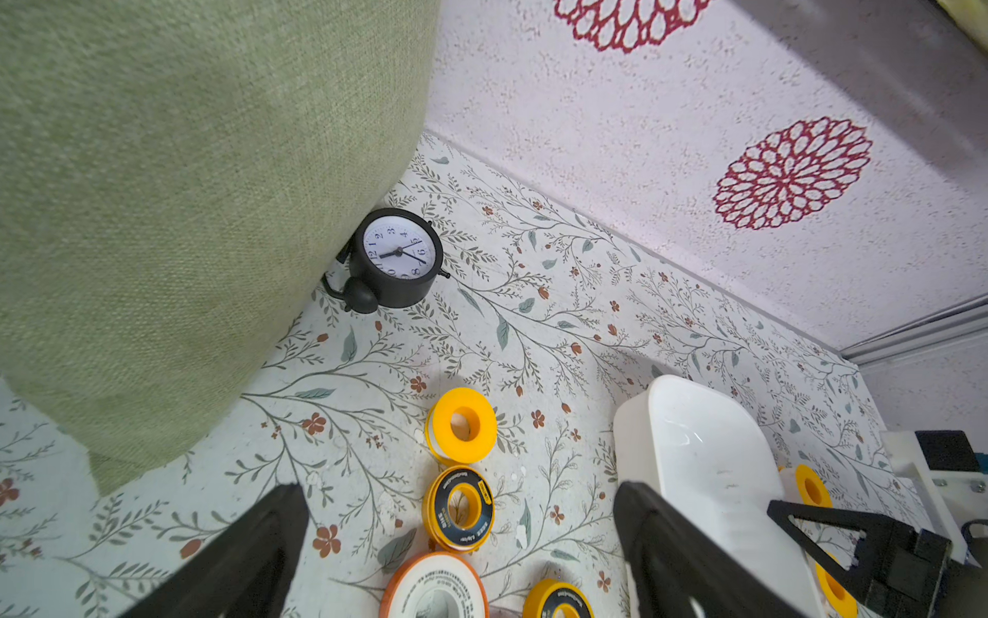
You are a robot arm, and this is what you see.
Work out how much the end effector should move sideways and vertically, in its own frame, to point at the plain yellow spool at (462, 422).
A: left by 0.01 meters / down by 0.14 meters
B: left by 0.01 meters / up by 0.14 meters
A
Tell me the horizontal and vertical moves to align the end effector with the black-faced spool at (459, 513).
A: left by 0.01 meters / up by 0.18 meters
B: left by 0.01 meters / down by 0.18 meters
B
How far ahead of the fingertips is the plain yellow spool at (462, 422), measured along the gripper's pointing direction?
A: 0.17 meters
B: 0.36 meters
A
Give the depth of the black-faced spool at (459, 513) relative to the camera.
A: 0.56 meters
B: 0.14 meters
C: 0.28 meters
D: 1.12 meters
C
